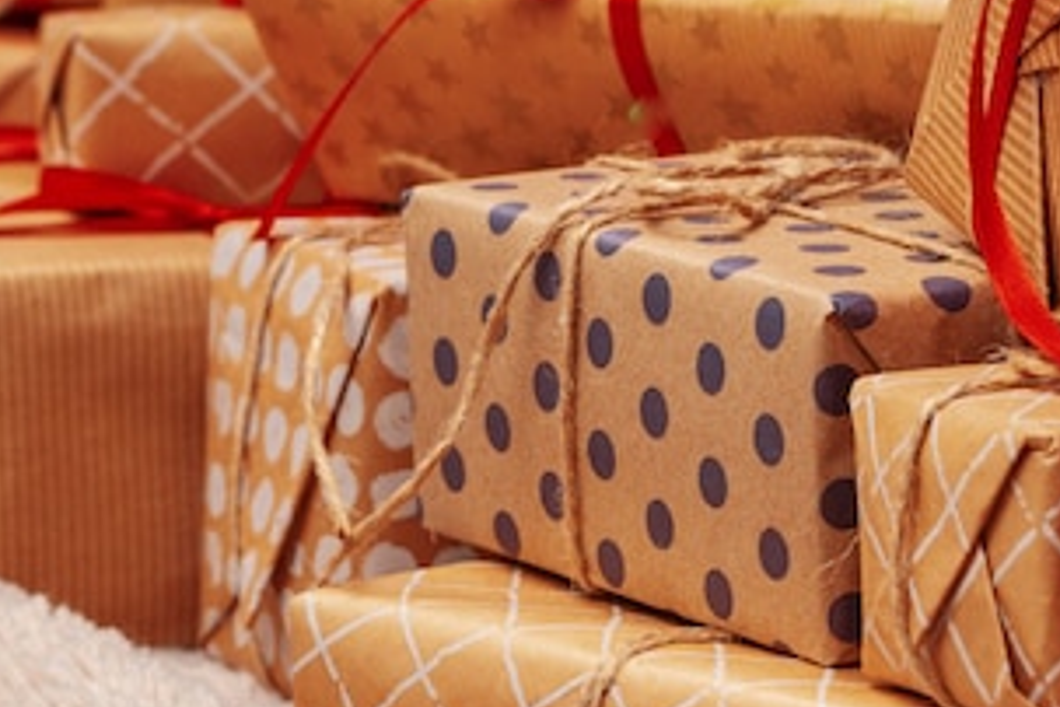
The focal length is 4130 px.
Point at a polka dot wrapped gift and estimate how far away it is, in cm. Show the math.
Location: (680, 372)
Edges: (414, 407), (1002, 323)
Size in the image = √((1002 - 414)² + (407 - 323)²) = 594 px
Actual size ≈ 18.6 cm
Distance = focal length · actual size / size in the image = 4130 · 18.6 / 594 = 129.3 cm
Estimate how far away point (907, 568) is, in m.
1.200
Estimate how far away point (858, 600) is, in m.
1.252
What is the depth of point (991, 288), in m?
1.238
